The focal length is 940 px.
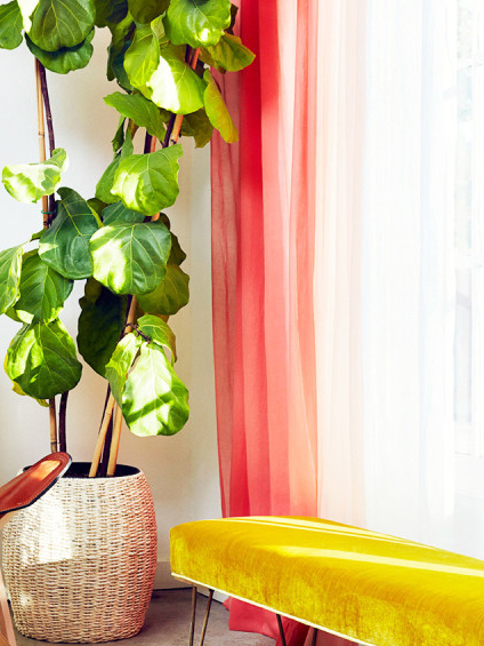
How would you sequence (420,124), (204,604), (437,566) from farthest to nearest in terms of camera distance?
(204,604) > (420,124) > (437,566)

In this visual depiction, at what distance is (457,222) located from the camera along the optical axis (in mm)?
2151

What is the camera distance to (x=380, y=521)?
7.17 feet

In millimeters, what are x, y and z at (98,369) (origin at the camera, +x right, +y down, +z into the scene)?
(-432, 141, 2815)

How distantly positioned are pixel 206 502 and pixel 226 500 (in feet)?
1.31

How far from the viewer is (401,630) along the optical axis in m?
1.50

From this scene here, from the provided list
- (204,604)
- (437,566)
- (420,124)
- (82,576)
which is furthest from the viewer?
(204,604)

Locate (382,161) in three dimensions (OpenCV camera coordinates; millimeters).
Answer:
(319, -364, 2153)

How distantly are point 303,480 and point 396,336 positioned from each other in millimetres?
502

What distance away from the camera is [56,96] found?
325 centimetres

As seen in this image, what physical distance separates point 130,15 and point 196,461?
152 centimetres

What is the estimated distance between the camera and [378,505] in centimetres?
218

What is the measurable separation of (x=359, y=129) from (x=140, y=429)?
3.02 ft

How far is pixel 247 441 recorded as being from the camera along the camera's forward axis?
2.66m

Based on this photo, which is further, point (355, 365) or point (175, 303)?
point (175, 303)

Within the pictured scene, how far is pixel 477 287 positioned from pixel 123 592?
1.31 meters

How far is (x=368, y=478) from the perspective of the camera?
2194 millimetres

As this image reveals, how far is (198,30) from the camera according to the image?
243 centimetres

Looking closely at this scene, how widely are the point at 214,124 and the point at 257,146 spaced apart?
0.17 metres

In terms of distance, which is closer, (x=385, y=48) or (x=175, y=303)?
(x=385, y=48)

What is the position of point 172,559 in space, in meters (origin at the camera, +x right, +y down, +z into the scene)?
(-0.16, 0.56, 2.20)

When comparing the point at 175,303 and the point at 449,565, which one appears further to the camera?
the point at 175,303

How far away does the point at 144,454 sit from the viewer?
3314 mm
